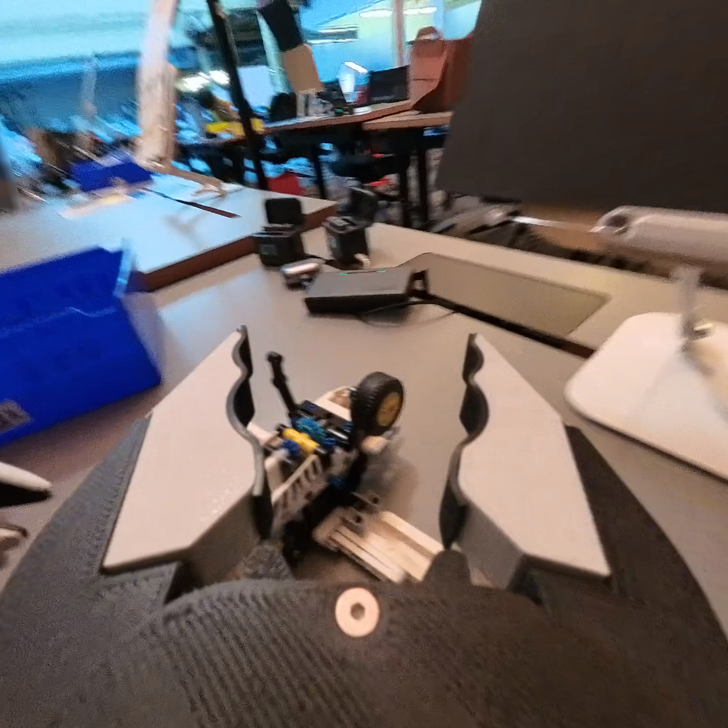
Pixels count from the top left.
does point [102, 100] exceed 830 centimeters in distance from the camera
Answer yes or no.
no
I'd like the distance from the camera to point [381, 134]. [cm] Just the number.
221.9
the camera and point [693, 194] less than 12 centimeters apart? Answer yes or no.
no
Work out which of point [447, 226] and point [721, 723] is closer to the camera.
point [721, 723]
